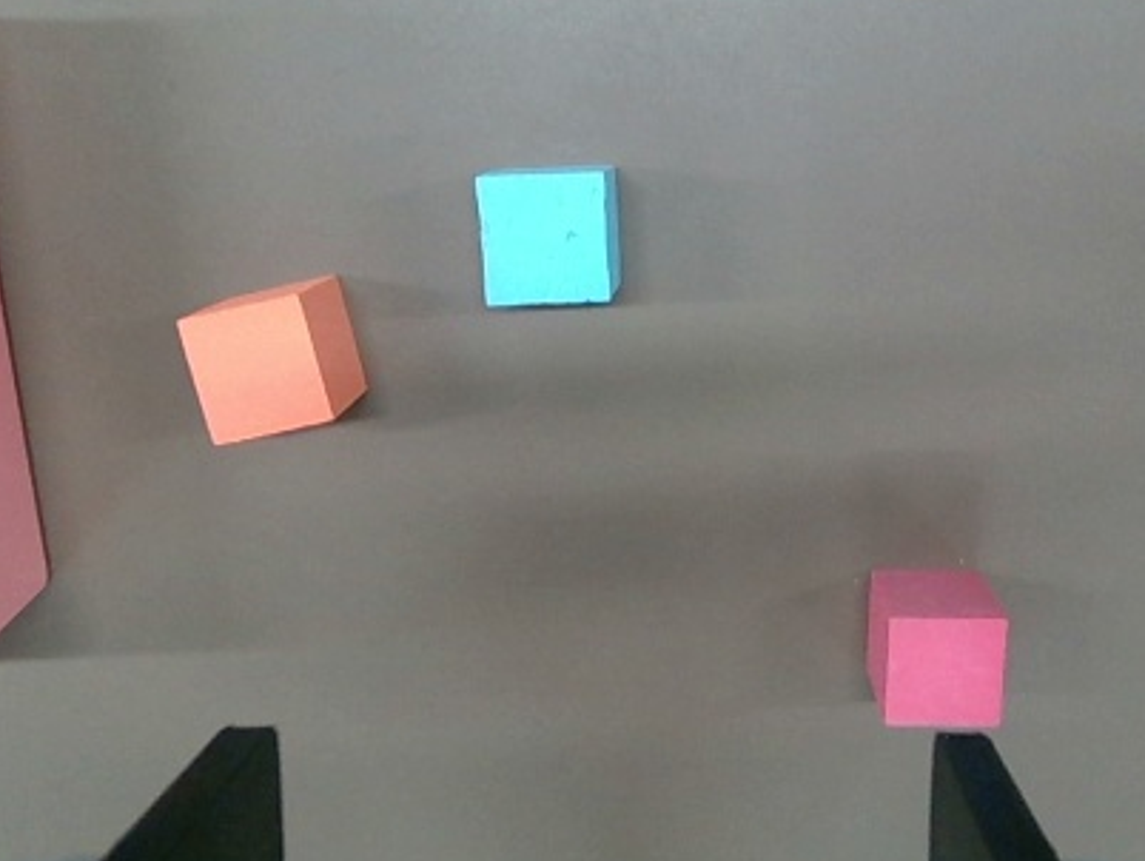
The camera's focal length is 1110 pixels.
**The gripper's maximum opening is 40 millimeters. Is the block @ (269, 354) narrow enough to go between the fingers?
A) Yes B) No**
B

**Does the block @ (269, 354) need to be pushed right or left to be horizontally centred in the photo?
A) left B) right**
B

